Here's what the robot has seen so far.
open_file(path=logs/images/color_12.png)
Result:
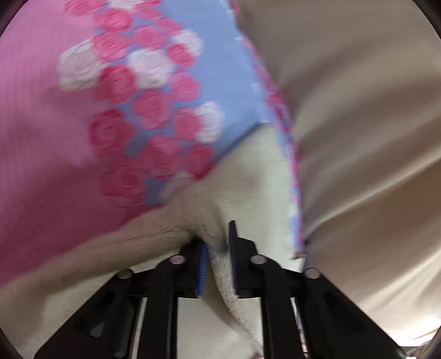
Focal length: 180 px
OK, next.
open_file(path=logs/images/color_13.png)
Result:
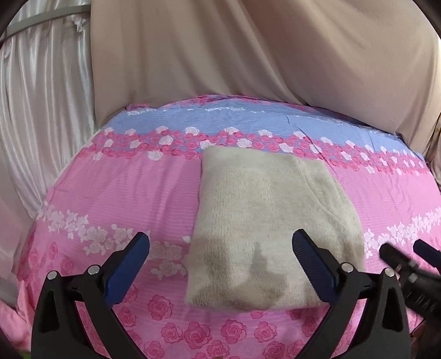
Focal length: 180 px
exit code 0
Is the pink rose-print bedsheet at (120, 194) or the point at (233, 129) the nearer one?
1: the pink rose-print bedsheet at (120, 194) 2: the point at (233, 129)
1
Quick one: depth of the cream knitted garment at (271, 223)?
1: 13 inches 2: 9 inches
2
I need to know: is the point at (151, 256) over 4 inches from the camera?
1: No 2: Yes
2
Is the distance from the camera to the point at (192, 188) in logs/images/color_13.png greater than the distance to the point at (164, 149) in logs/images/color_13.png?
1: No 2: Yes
1
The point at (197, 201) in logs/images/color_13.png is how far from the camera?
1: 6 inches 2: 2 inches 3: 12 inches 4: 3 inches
3
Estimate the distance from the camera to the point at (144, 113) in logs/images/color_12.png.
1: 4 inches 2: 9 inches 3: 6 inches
1
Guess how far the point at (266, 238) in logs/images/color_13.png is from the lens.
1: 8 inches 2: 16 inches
1
